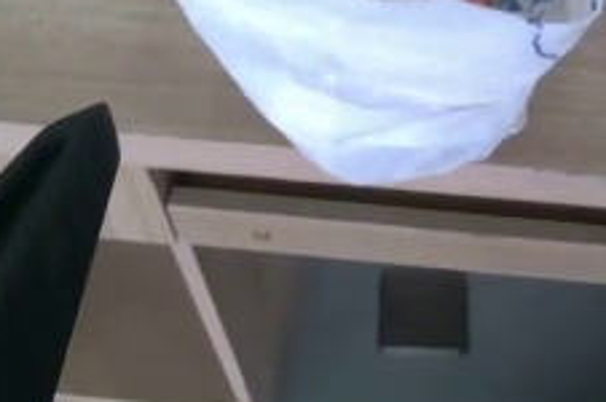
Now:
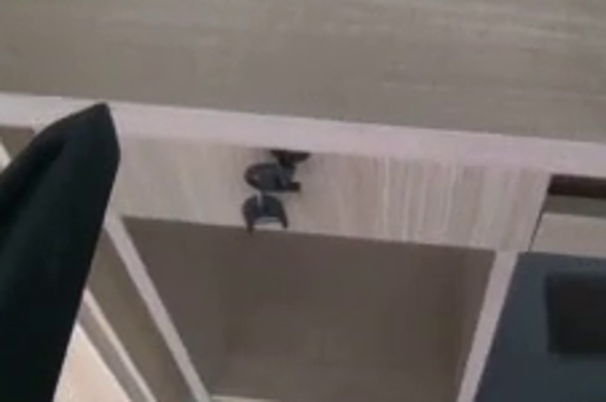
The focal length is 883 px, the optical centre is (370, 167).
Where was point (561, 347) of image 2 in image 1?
[390, 343]
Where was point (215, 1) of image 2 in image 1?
out of view
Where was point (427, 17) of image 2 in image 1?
[13, 9]
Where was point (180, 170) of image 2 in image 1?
out of view
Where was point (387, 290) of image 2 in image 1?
hidden
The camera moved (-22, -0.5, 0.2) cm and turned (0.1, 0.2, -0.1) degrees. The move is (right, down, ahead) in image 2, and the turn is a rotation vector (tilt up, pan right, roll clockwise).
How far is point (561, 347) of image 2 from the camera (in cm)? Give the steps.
Same point in image 1: (390, 343)
Lens distortion: small
With the camera's turn undone = (390, 343) rotated by (-0.1, -0.2, 0.1) degrees = (387, 345)
Shift in x = 387 - 561 = -174 px
Pixels from centre = 387 - 370 = 17 px
Depth = (focal length * move right - pixels from centre * move ahead) / shift = (883 * (-22) - 17 * 0.2) / (-174) = (-19426 - 3.4) / (-174) = -19429.4 / (-174) = 111.7 cm
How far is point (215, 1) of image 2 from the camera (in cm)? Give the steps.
Same point in image 1: out of view, so can't triangulate
Estimated depth: about 46.3 cm
